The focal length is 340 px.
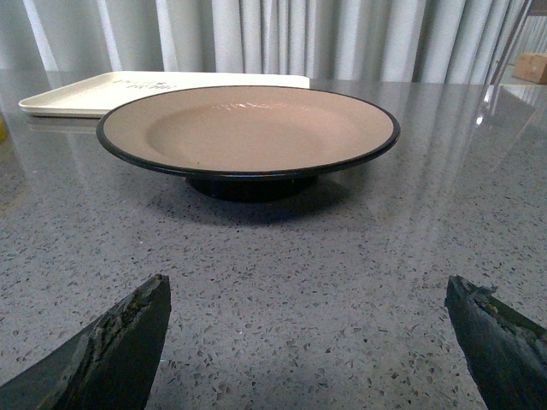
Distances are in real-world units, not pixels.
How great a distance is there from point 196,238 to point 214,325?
0.220 feet

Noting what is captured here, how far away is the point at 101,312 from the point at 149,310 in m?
0.083

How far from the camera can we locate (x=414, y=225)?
0.216m

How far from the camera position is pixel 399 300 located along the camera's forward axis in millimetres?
160

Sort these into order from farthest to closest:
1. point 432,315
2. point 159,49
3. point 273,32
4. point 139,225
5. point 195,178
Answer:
point 159,49 → point 273,32 → point 139,225 → point 195,178 → point 432,315

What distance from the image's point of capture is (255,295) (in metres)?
0.162

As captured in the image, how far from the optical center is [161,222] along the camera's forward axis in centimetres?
21.7

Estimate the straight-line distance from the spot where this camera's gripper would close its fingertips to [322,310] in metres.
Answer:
0.060

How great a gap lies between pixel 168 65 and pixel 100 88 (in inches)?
6.51

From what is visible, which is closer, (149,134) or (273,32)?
(149,134)

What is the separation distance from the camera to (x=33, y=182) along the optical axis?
267 millimetres

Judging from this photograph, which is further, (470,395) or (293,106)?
(293,106)

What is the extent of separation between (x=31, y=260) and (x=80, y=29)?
0.691 m

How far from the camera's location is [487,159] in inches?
12.46

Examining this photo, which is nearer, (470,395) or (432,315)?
(470,395)

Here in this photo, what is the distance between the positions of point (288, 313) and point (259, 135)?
191 millimetres

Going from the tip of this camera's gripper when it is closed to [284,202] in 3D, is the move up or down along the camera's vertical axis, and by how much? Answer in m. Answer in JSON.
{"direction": "up", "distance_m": 0.027}

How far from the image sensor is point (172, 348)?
0.447 feet

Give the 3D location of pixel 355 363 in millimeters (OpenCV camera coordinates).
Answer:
(32, 60, 131)

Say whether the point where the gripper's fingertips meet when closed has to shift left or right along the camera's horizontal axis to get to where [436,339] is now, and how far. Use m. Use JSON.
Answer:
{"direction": "right", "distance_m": 0.060}

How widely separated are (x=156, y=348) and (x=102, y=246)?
123 mm

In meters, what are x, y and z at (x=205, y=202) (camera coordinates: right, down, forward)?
(-0.048, -0.004, 0.239)

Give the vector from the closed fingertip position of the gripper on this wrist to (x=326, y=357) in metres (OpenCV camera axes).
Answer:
(0.013, 0.036, 0.033)

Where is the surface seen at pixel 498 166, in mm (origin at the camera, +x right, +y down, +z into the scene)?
(202, -38, 303)

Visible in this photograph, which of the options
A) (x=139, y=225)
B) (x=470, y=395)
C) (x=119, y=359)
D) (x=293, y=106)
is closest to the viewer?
(x=119, y=359)

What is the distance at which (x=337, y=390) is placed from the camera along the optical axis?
0.122 m

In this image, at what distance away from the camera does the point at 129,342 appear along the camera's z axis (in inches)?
3.07
